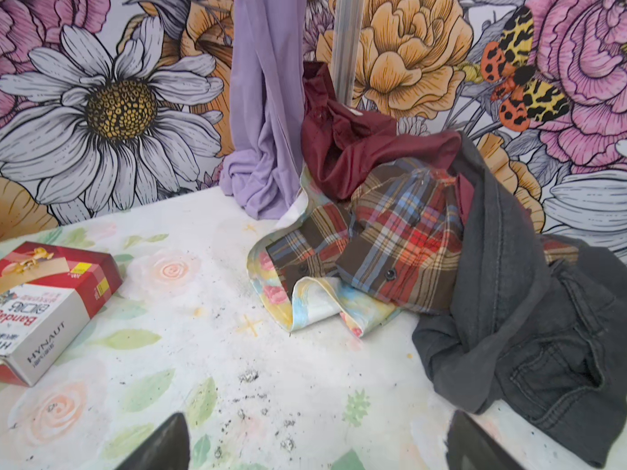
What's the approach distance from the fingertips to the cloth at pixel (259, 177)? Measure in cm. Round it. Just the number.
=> 42
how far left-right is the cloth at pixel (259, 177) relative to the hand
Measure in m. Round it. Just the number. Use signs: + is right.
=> -0.09
